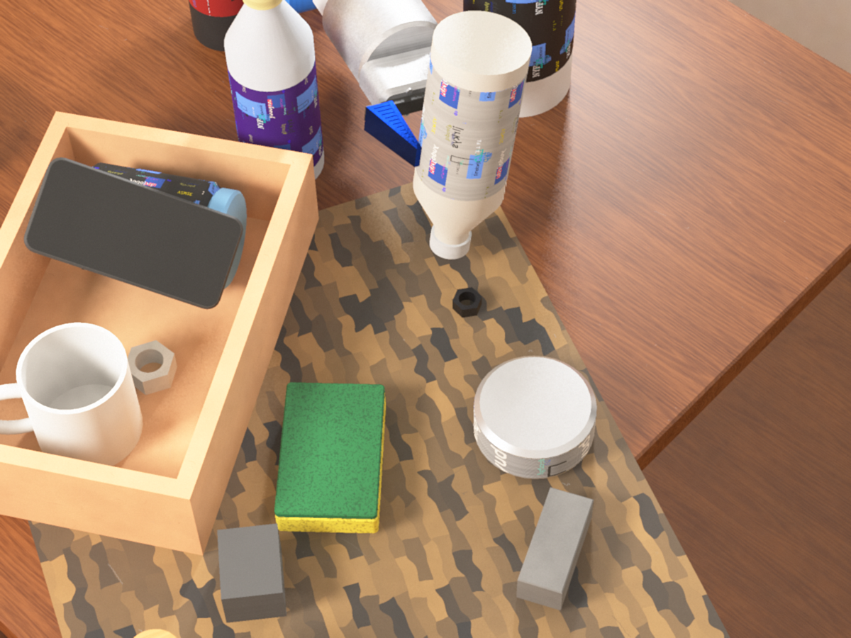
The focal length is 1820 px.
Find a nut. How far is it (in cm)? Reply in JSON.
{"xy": [152, 356], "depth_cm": 131.7}
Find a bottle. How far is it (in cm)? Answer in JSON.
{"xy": [469, 123], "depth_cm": 122.9}
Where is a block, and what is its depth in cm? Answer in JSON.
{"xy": [251, 573], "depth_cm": 118.7}
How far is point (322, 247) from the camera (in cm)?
138.7
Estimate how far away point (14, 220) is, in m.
1.31
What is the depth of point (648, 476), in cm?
217.7
